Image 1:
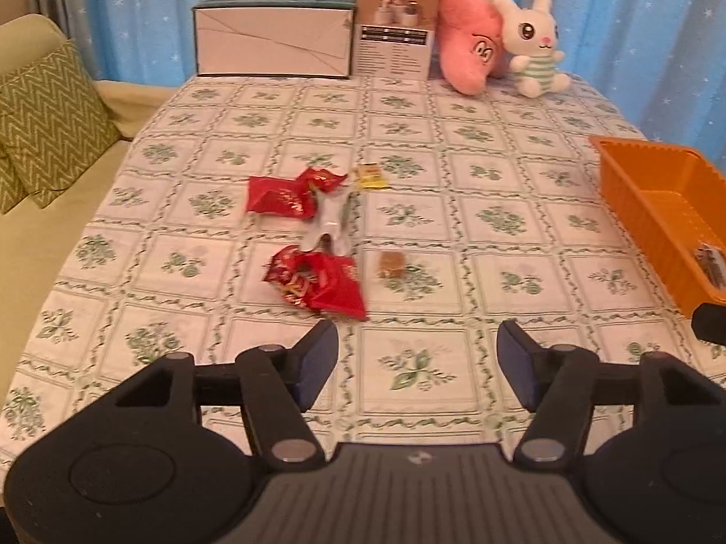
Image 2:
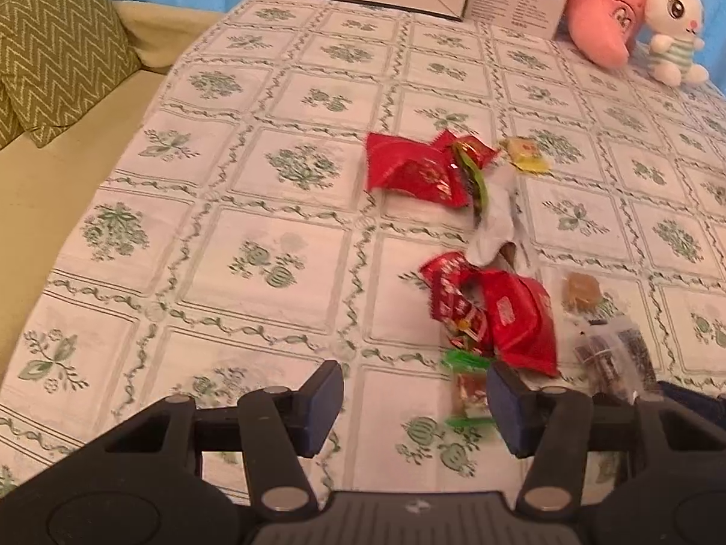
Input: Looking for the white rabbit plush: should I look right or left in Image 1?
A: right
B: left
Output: A
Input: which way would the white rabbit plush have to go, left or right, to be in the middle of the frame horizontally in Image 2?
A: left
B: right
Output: A
